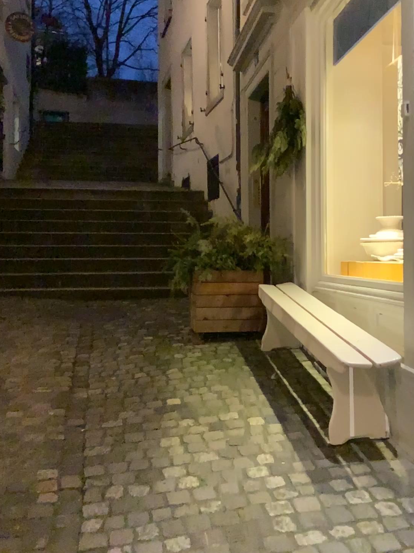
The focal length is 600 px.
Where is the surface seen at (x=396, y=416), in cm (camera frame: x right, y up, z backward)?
(84, -62, -267)

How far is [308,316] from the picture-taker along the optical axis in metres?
3.45

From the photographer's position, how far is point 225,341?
451 centimetres

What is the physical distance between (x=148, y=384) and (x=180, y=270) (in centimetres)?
126

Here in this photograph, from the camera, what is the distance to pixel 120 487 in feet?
8.15

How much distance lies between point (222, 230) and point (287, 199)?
564 millimetres

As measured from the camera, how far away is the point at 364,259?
4.22 m

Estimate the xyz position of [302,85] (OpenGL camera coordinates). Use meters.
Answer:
(0.69, 1.38, -4.25)

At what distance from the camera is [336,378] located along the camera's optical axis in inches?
109

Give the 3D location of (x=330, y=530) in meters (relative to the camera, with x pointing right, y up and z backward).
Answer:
(0.43, -0.87, -2.09)

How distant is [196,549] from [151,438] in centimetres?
92

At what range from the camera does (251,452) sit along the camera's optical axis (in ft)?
8.93

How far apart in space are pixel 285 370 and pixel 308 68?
6.95 feet

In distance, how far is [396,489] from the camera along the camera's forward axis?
2.31m

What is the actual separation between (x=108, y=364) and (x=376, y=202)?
2211 millimetres

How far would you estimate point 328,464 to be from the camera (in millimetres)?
2572

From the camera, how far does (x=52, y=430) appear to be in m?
3.05
